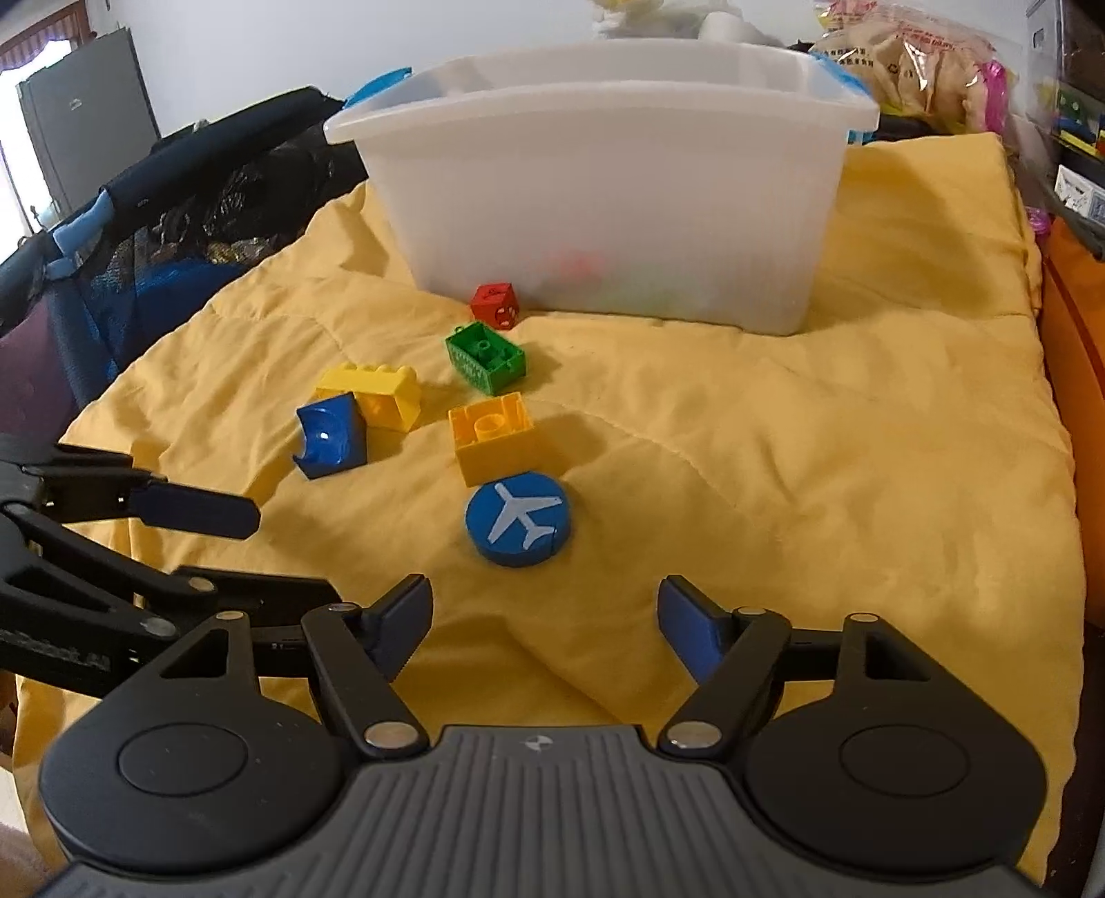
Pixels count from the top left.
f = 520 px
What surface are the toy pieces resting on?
A yellow quilted cloth

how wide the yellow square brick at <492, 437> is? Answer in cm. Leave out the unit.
3.1

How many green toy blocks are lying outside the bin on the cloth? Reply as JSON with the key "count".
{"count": 1}

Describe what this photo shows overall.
A robot gripper's black jaws are in the foreground, with another black gripper reaching in from the left. In front of them, several colorful toy blocks and a round blue piece with a white airplane picture lie on a padded cloth. Behind them stands a large translucent white plastic bin, with bags and other household items around it.

